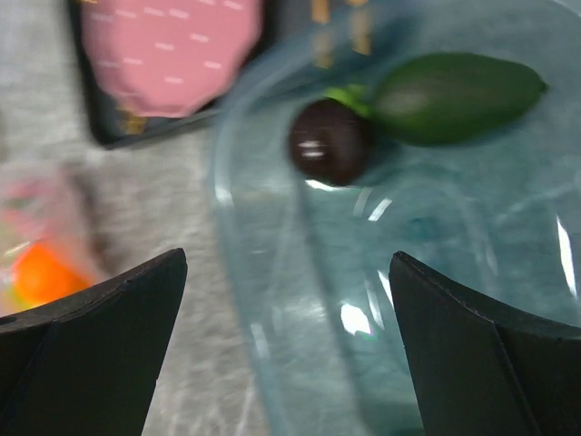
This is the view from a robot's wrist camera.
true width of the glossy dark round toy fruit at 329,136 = 59 millimetres.
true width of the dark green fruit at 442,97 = 51 millimetres.
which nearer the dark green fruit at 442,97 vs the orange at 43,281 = The dark green fruit.
